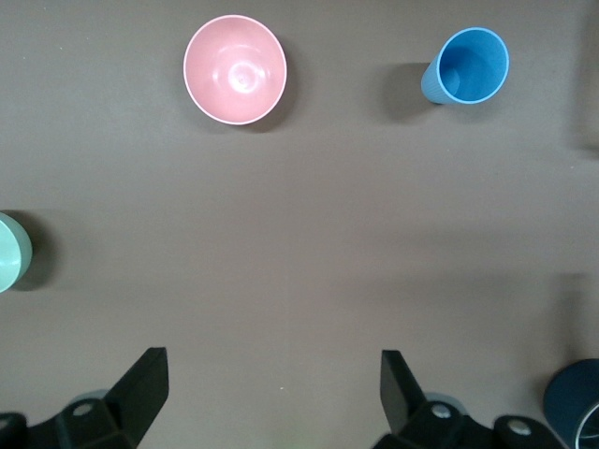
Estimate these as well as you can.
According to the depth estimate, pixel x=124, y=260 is 58cm from the camera.
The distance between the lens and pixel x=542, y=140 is 53cm.
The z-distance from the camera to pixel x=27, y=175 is 56cm.
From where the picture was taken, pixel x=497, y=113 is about 52cm away.
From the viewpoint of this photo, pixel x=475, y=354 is 60cm away.
